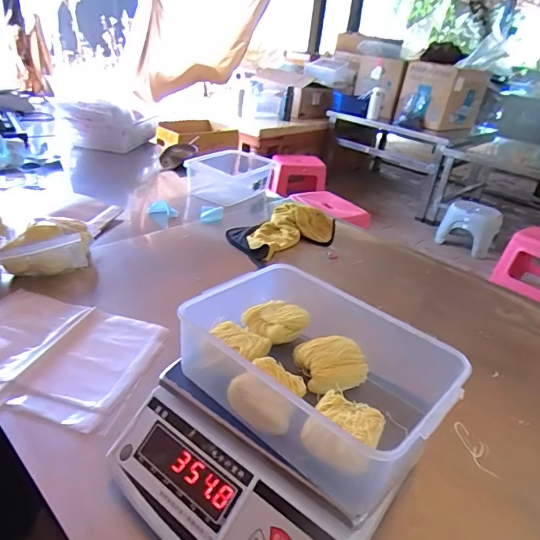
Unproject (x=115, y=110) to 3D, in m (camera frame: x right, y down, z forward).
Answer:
(-0.482, -0.499, 1.354)

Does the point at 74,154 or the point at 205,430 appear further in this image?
the point at 74,154

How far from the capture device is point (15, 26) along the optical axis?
5.191ft

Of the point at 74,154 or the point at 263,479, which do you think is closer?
the point at 263,479

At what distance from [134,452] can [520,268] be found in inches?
83.31

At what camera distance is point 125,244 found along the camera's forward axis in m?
1.009

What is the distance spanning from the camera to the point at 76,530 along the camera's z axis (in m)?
0.447

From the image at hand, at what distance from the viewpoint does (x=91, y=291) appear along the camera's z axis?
0.900m

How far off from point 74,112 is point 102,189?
0.950 feet

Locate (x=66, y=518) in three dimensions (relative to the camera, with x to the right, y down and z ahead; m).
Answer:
(-0.220, 0.268, 0.459)

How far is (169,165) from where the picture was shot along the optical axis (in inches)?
59.30

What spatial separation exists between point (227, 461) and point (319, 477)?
0.097 meters

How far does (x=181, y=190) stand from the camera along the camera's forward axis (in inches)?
62.60

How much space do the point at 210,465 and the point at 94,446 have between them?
179mm

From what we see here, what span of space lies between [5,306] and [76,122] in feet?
2.970

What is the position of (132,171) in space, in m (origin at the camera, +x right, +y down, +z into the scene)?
(-0.504, -0.361, 1.581)

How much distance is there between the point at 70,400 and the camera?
57.8cm

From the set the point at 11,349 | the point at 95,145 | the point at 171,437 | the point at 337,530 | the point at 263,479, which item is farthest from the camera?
the point at 95,145

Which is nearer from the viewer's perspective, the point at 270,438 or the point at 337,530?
the point at 337,530

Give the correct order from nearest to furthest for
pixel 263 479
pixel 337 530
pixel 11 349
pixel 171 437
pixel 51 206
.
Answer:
pixel 337 530, pixel 263 479, pixel 171 437, pixel 11 349, pixel 51 206

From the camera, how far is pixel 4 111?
1533 millimetres

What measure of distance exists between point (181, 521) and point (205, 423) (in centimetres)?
9.5

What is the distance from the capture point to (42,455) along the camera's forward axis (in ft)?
1.683
